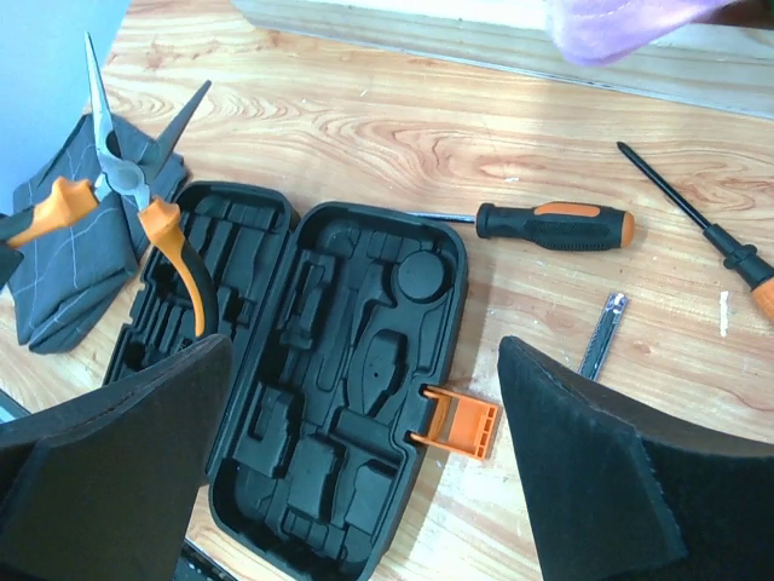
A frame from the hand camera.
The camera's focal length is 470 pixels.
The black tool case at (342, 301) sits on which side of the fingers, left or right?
left

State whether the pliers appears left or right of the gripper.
left

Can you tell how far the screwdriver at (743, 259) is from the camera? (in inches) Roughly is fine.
approximately 10 inches

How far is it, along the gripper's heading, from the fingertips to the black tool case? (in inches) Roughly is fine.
approximately 6 inches

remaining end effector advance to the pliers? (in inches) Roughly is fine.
approximately 3 inches

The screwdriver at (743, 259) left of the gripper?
no

